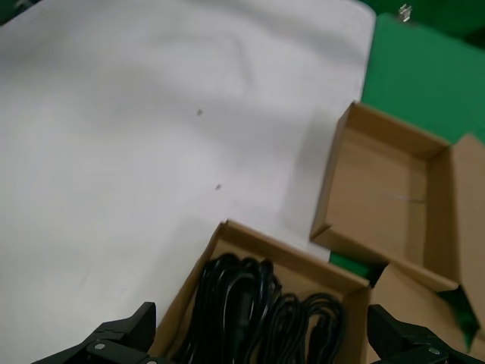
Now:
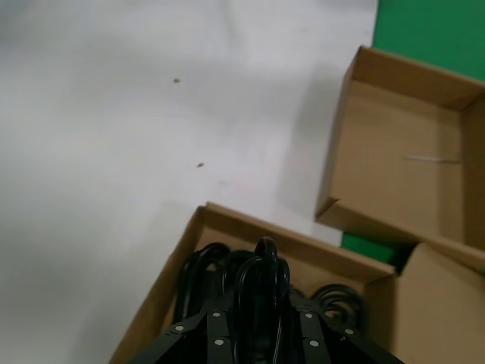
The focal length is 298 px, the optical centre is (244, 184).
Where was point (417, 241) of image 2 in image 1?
[388, 263]
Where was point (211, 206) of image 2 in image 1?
[230, 223]
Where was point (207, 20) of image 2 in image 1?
[226, 61]
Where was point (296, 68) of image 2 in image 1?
[299, 111]
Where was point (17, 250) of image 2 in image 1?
[62, 246]
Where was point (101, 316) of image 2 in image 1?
[132, 306]
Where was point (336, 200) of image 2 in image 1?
[329, 226]
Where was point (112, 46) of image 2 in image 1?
[145, 76]
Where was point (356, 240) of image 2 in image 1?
[341, 258]
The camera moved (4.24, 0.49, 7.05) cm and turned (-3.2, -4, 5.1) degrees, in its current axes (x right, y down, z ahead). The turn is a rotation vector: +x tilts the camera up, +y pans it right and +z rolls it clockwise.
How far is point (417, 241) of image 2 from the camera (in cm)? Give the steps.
Match in image 1: (388, 263)
Lens distortion: small
Without the rotation = (388, 263) rotated by (3.2, 4, -5.1) degrees = (419, 234)
Disparity in y = 234 - 241 = -7 px, too small to triangulate
Estimated depth ~ 28.4 cm
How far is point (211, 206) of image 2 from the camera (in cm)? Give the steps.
Match in image 1: (230, 223)
Lens distortion: small
Without the rotation = (230, 223) rotated by (3.2, 4, -5.1) degrees = (254, 206)
Disparity in x = 254 - 211 = 43 px
Pixels from centre = 254 - 244 = 10 px
Depth = (focal length * move right - pixels from centre * move ahead) / disparity = (298 * 4.24 - 10 * 7.05) / 43 = (1263.52 - 70.5) / 43 = 1193.02 / 43 = 27.7 cm
